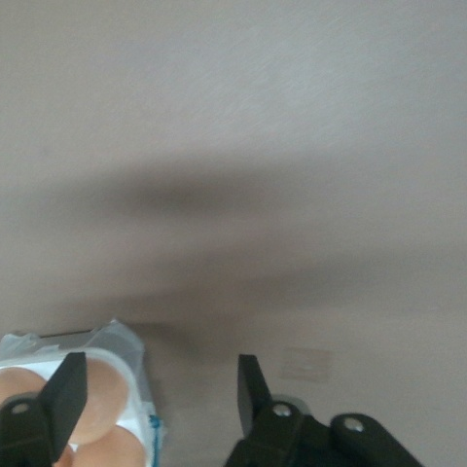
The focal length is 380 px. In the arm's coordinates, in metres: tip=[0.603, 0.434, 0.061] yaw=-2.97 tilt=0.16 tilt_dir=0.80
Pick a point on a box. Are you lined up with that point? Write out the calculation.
Box: pixel (124, 351)
Where the gripper would land: (184, 310)
Error right in the image ≈ -0.033 m
Error up in the image ≈ -0.019 m
Image right, in the arm's axes = (cos(yaw), sin(yaw)) = (cos(-2.97), sin(-2.97)) = (-0.985, -0.171)
Image up, in the arm's axes = (-sin(yaw), cos(yaw)) = (0.171, -0.985)
Move = error right * image right + error up * image up = -0.033 * (-0.985, -0.171) + (-0.019) * (0.171, -0.985) = (0.029, 0.024) m
New position = tip + move = (0.603, 0.434) + (0.029, 0.024) = (0.632, 0.458) m
Distance to move = sqrt(0.029^2 + 0.024^2) = 0.038 m
Lined up (within 0.02 m)? 0.038 >= 0.02, so no
